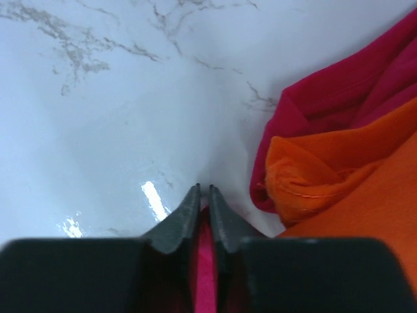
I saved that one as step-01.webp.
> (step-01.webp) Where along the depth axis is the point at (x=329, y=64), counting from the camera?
Close to 13.5 centimeters.
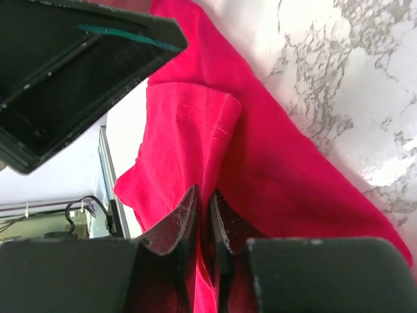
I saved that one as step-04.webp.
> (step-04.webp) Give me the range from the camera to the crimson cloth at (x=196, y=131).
17.4 centimeters or so.
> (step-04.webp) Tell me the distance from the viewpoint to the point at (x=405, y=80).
Roughly 8.3 centimeters.
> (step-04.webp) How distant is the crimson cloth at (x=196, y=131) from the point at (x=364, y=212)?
approx 11.1 centimeters
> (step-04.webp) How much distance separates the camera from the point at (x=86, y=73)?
Somewhere near 10.2 centimeters.
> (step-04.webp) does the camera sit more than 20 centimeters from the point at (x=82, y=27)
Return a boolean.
false
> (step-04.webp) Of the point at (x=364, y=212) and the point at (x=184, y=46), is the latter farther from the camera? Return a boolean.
true
